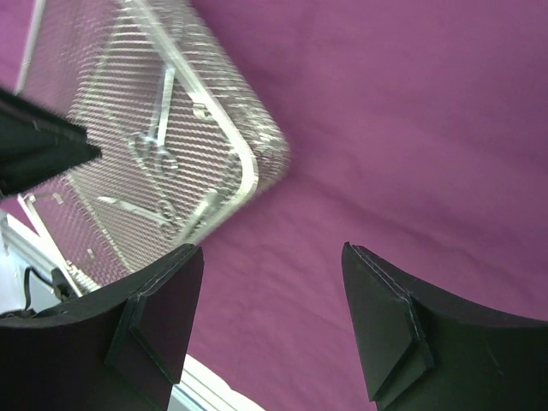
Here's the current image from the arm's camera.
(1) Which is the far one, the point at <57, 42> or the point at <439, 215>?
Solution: the point at <57, 42>
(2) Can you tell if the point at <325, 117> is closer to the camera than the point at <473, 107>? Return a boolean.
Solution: false
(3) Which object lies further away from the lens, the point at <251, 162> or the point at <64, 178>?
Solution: the point at <64, 178>
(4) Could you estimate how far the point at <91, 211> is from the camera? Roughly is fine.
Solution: 469 mm
